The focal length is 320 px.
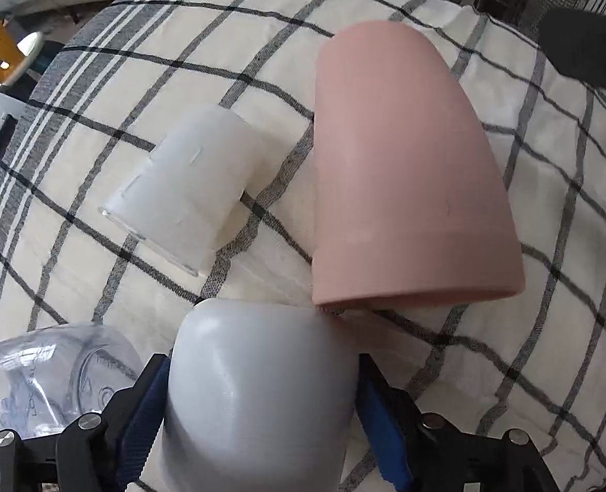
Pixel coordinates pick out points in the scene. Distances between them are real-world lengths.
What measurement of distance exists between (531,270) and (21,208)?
0.324 meters

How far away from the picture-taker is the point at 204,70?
0.553ft

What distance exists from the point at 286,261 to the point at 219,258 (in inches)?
1.26

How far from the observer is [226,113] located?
0.121 m

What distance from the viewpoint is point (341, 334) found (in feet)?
0.317

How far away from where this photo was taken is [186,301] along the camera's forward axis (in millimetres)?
143

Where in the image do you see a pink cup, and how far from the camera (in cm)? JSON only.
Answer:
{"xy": [404, 170], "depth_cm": 7.8}

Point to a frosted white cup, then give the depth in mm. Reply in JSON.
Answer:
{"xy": [182, 191], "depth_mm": 110}

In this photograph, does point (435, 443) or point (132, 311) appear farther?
point (132, 311)

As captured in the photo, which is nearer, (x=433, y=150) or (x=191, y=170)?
(x=433, y=150)

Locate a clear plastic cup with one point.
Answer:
(47, 382)

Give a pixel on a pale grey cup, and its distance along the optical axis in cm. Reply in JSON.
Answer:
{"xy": [259, 408], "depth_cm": 7.5}

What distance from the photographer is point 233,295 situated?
0.464ft

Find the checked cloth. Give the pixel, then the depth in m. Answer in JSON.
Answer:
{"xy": [523, 341], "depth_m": 0.126}

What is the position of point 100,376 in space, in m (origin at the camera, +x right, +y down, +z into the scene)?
(-0.079, 0.051, 0.099)

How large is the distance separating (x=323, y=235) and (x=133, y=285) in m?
0.110

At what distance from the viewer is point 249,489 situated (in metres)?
0.067

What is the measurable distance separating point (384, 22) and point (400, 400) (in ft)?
0.441

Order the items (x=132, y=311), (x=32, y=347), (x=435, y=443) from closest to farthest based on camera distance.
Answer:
(x=435, y=443), (x=32, y=347), (x=132, y=311)

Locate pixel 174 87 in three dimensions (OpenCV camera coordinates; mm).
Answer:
(-75, -101, 168)

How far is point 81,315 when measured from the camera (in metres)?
0.145

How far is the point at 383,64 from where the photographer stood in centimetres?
9.1
